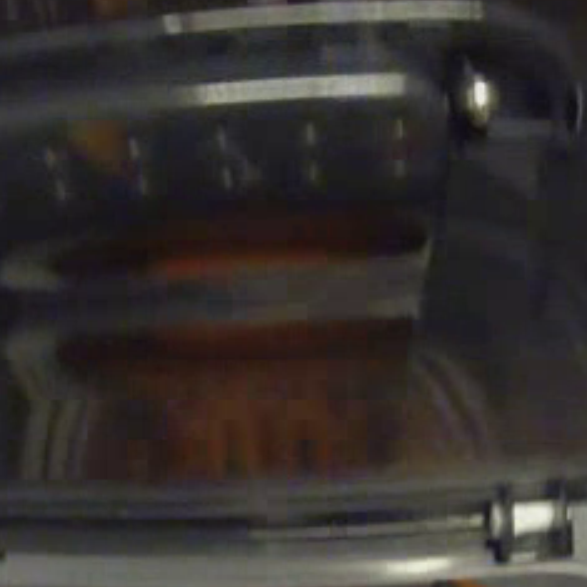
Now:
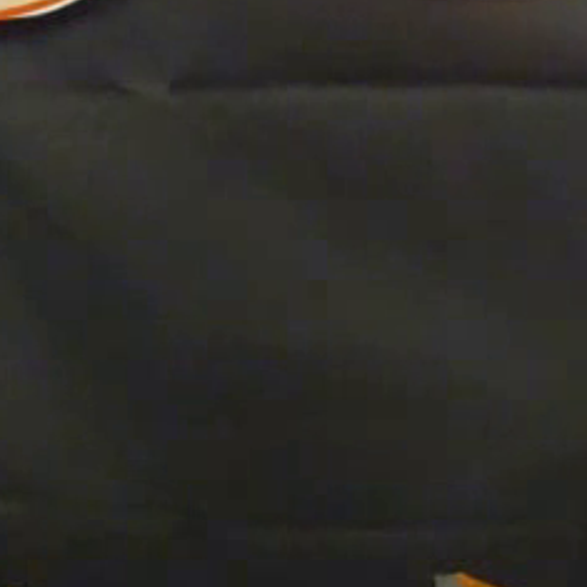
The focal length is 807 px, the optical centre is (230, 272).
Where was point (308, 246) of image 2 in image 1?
out of view
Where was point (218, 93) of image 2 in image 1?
out of view
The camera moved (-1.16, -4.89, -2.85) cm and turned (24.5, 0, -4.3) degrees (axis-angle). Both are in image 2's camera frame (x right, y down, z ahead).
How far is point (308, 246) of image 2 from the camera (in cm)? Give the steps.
Same point in image 1: out of view, so can't triangulate
Depth ≈ 54.5 cm
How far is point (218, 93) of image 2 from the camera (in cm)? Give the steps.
Same point in image 1: out of view, so can't triangulate
Depth ≈ 51.8 cm
